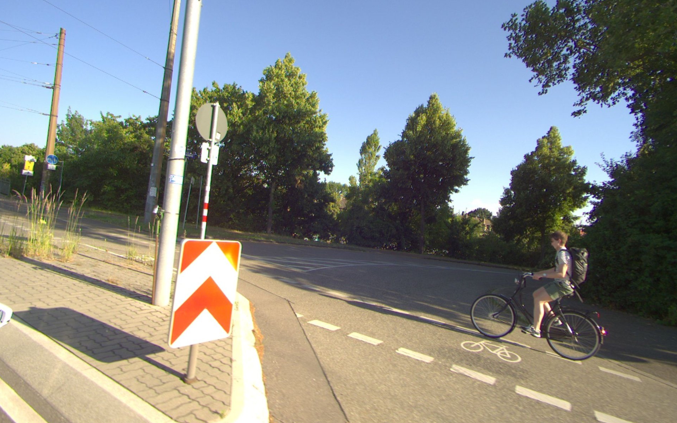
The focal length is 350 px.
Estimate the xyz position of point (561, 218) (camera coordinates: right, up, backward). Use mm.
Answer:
(21182, -635, -33106)

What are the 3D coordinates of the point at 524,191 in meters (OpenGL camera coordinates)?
(16.46, 1.67, -30.84)

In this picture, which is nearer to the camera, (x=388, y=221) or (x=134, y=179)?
(x=134, y=179)

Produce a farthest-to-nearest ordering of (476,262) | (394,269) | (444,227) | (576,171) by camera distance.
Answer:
(444,227), (576,171), (476,262), (394,269)

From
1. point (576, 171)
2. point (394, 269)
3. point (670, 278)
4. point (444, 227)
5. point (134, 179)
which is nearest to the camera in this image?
point (670, 278)

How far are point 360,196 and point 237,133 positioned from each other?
1648 centimetres

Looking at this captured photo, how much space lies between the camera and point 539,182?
96.4ft

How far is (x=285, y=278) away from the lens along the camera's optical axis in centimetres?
894

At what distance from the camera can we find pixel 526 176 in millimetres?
30672

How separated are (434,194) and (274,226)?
45.3 feet

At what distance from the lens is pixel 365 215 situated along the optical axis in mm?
27814

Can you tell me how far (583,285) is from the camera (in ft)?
17.2

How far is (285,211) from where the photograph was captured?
31.3 m

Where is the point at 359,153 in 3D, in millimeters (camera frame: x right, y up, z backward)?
(2500, 6448, -40590)

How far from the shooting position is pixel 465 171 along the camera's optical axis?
1123 inches

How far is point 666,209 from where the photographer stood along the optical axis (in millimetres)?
9689

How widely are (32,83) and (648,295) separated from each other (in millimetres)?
34314

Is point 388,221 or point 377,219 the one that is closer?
point 377,219

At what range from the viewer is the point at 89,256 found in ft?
24.0

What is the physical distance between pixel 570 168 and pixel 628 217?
21.8 meters

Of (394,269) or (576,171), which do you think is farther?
(576,171)

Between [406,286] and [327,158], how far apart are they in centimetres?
1700

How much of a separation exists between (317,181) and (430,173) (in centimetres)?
950
